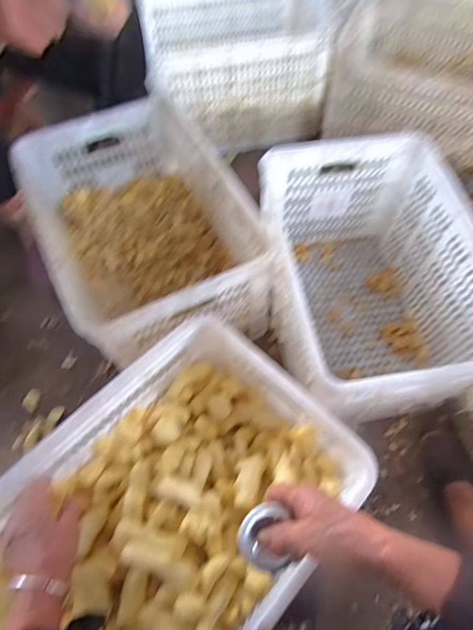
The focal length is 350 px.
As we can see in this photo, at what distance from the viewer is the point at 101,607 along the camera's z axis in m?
0.394

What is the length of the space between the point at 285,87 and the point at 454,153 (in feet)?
1.670

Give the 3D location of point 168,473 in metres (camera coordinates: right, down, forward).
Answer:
(-0.102, 0.244, 0.517)

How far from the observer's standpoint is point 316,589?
1.902ft

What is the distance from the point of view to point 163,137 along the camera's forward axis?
0.890 metres

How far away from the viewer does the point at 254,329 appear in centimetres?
75.2

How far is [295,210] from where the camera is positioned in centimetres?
86.2

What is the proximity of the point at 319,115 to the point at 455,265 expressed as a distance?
0.714m

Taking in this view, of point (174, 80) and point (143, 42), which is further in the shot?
point (174, 80)

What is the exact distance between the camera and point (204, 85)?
1.021 m

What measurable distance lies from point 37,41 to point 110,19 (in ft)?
0.369

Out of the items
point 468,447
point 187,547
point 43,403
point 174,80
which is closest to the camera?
point 187,547

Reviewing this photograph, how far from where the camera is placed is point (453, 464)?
663mm

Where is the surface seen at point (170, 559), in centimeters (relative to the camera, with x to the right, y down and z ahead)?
(-8.3, 31.1, 41.9)

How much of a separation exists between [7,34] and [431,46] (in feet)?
3.705

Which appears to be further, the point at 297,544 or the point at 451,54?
the point at 451,54

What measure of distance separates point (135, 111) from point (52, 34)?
27.2 centimetres

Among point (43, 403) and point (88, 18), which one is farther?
point (43, 403)

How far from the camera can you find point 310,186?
816mm

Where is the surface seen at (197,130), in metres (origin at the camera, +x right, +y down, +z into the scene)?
(-0.080, -0.393, 0.805)

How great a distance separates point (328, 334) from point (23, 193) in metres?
0.740

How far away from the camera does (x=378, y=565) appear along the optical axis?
0.904 feet

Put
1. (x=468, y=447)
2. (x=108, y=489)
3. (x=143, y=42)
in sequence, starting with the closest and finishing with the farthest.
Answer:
(x=108, y=489) → (x=468, y=447) → (x=143, y=42)
